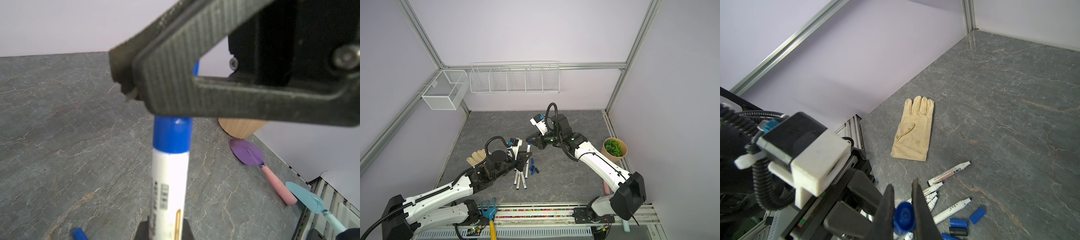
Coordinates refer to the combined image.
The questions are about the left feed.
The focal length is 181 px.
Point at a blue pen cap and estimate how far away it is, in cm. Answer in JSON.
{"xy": [172, 134], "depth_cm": 5.6}
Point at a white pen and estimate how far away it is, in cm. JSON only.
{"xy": [169, 188], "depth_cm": 6.0}
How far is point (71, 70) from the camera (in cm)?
49.4
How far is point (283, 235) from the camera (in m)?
0.38
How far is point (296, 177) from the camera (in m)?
0.53
